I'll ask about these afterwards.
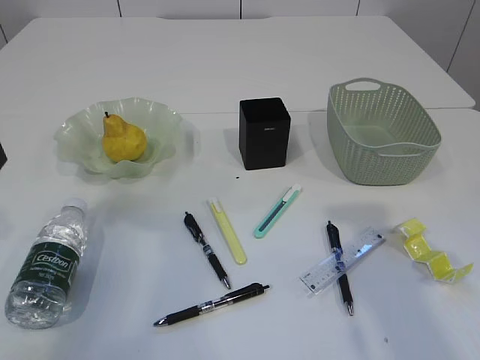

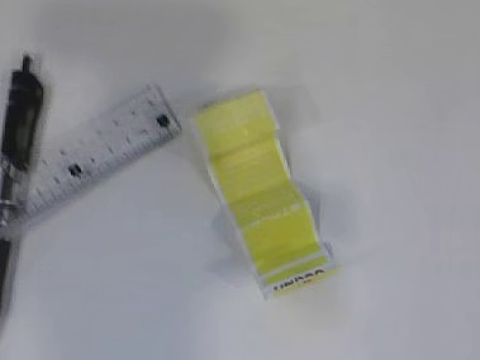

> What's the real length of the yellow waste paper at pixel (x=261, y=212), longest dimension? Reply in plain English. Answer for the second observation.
I'd guess 9.6 cm.
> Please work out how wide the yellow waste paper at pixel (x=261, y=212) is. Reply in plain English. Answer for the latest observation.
3.6 cm, roughly.
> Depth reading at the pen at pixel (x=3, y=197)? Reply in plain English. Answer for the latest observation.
Somewhere near 30.2 cm.
